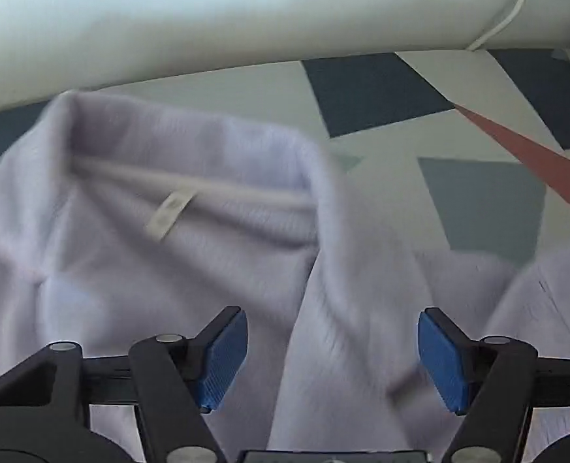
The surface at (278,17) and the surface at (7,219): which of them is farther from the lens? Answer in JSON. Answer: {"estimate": "surface at (278,17)"}
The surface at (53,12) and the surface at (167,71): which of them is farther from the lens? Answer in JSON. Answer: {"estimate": "surface at (167,71)"}
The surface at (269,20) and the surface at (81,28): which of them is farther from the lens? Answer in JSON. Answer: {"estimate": "surface at (269,20)"}
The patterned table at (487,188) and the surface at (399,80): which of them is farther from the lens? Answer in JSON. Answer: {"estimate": "surface at (399,80)"}
